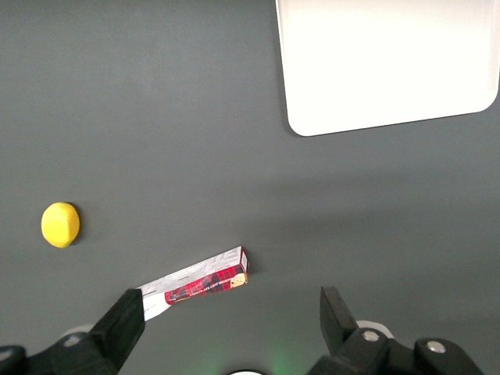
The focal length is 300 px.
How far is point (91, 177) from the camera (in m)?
0.558
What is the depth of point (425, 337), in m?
0.643
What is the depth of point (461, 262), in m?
0.607
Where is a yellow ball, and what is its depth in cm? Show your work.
Position in the image: (60, 223)
Endpoints: (60, 202), (60, 248)
Span in pixels = 248 - 202 = 46 px
Actual span ≈ 8.7 cm
Distance = focal length × actual span / span in pixels = 300 × 8.7 / 46 = 56.7 cm
